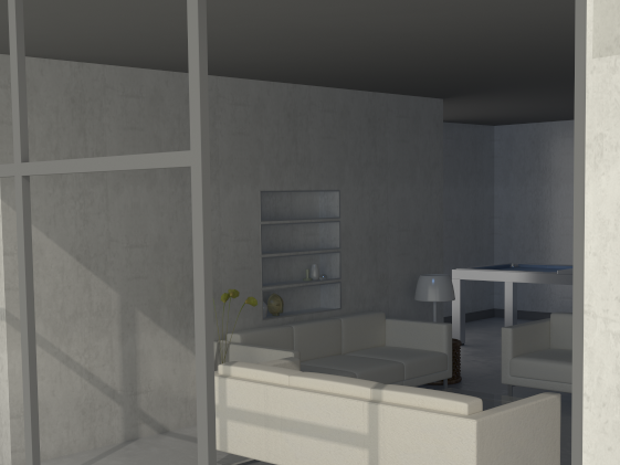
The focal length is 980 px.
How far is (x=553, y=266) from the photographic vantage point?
10940mm

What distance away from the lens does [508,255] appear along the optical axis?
42.3 feet

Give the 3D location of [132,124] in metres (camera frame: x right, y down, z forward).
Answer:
(-1.19, -0.72, 6.51)

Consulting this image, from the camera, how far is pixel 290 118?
7.66 meters

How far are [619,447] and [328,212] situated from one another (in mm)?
6103

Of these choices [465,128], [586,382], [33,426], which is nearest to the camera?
[586,382]

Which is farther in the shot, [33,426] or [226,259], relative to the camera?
[226,259]

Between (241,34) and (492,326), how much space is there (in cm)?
761

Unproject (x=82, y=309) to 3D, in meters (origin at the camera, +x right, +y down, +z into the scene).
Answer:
(-1.46, 0.50, 6.22)

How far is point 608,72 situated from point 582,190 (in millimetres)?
255

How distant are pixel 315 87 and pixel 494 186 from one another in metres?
5.66

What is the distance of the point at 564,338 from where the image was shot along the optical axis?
25.9ft

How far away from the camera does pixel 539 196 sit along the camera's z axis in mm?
12571

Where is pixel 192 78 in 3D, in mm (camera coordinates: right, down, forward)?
(-361, -472, 3024)

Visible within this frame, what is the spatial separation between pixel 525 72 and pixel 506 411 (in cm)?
340

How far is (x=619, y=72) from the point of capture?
212 cm

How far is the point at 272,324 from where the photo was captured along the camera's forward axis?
7539mm

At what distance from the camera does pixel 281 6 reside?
458cm

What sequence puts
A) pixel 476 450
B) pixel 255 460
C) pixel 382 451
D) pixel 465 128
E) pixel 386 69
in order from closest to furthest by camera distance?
pixel 476 450 → pixel 382 451 → pixel 255 460 → pixel 386 69 → pixel 465 128

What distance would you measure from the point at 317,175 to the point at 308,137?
12.3 inches

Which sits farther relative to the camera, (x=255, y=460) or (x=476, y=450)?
(x=255, y=460)

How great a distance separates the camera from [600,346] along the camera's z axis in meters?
2.17
